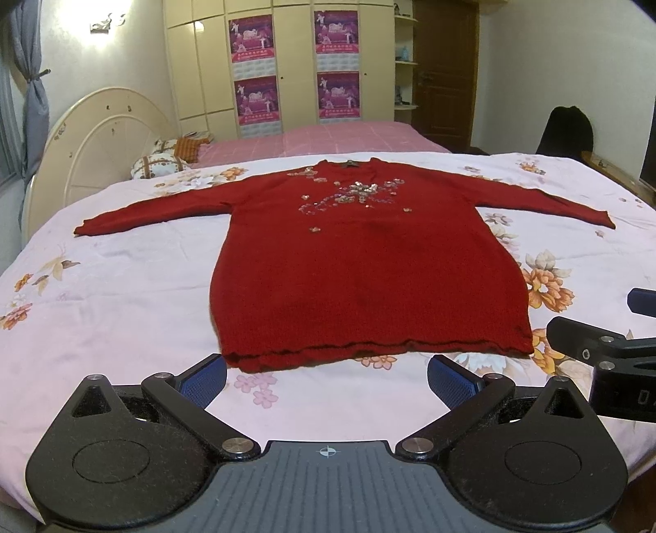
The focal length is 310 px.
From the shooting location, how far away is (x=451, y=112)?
2956 millimetres

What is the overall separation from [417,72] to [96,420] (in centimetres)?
362.3

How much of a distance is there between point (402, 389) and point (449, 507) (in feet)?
0.76

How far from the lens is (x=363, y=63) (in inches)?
88.29

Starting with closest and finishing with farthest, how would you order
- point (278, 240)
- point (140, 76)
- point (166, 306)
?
point (166, 306) → point (278, 240) → point (140, 76)

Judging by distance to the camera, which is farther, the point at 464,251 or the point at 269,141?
the point at 269,141

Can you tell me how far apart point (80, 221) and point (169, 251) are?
38.9cm

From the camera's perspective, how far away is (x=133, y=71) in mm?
1441

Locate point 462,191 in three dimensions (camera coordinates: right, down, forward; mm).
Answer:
(282, -196, 578)

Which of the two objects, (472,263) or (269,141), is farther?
(269,141)

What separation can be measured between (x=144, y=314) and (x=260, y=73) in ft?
8.83

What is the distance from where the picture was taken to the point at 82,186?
109.5 centimetres

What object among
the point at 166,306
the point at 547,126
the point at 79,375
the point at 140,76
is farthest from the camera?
the point at 547,126

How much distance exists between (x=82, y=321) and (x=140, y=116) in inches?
79.30

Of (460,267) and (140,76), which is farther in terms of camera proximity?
(140,76)

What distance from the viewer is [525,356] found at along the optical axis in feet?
0.90

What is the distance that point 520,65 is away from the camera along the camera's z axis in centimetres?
199.8

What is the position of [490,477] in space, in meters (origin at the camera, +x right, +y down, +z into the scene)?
(0.034, 0.040, 0.048)

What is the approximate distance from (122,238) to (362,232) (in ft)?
1.49

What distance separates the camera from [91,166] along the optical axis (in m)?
1.15

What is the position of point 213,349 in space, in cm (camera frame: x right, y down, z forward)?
(-12.0, 6.9, 30.5)

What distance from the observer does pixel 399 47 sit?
242.9cm

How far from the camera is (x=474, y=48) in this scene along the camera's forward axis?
2406 mm
